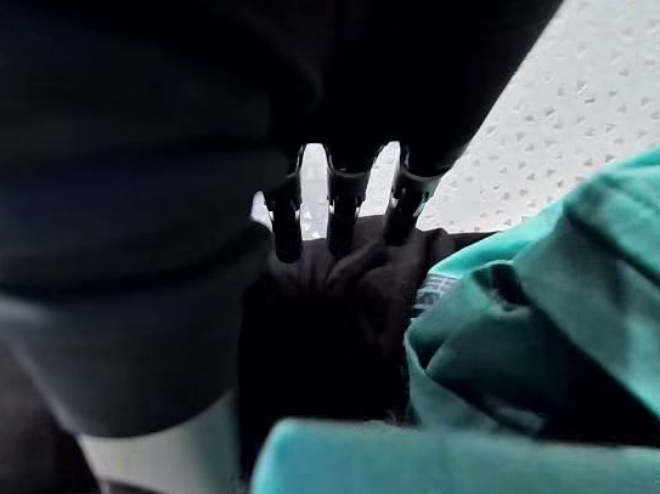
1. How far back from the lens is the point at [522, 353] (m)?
Around 0.101 metres
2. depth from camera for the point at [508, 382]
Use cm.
Around 10.2 centimetres
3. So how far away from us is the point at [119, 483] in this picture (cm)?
Around 6.3 centimetres
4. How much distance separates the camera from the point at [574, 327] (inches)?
Around 3.7 inches
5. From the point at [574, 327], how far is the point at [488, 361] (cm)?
Around 2.4 centimetres
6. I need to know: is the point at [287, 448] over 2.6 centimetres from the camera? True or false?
True
